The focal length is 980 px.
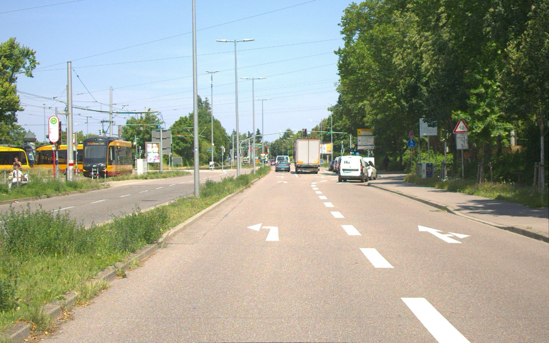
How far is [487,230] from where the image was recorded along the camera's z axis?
2168cm

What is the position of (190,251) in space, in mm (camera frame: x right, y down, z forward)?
(-1336, 1361, 15999)

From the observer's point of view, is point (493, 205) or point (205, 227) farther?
point (493, 205)

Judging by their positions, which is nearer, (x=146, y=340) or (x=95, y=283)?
(x=146, y=340)

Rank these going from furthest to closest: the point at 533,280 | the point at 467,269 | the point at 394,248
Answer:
1. the point at 394,248
2. the point at 467,269
3. the point at 533,280

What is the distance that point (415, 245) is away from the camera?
17.6m

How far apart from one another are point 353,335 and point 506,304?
2.62m

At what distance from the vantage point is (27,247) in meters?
13.6

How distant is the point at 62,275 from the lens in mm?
11349

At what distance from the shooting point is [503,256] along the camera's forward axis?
15722 millimetres

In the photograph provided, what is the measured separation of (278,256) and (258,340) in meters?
7.19

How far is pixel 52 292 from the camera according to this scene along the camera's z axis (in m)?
9.74

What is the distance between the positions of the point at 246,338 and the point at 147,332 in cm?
91

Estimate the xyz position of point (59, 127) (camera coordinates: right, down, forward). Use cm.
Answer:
(-1122, -210, 5145)

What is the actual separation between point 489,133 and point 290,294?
3104cm

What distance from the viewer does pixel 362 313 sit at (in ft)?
32.0

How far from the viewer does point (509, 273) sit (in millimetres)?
13310

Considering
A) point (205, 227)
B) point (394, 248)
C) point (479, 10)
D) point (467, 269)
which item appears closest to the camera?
point (467, 269)

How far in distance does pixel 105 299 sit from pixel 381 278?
12.6ft

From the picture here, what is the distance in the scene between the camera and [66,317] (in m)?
9.15

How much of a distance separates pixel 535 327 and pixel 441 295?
77.1 inches

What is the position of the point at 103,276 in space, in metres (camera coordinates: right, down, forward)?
(-1.96, 1.26, 11.38)

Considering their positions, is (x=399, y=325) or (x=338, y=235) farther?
(x=338, y=235)
